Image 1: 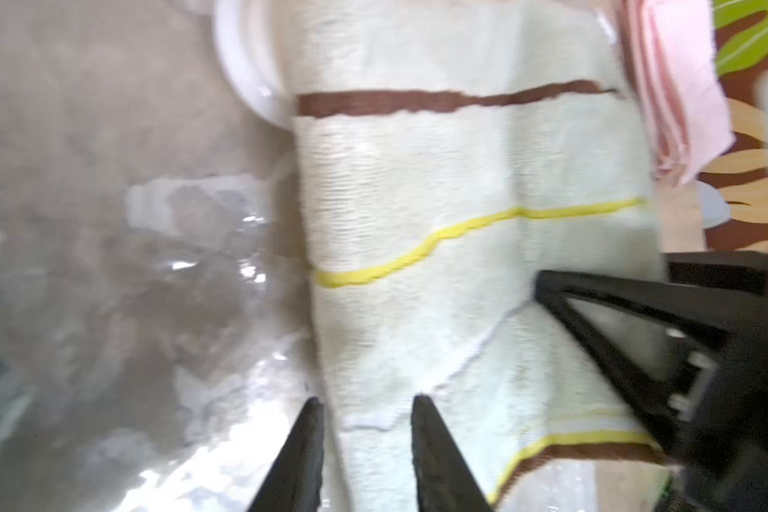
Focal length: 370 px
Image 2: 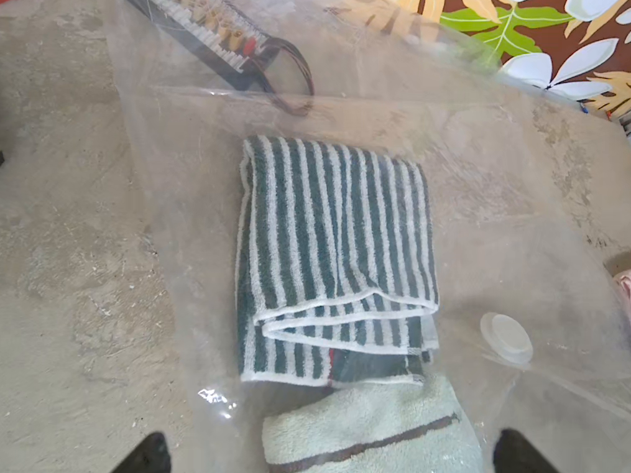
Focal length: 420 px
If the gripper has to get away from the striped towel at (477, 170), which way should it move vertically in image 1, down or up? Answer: down
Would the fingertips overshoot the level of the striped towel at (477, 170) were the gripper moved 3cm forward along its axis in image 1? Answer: No.
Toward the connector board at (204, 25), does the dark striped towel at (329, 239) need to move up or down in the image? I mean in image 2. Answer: up
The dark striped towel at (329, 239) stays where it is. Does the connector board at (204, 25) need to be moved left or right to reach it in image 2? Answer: right
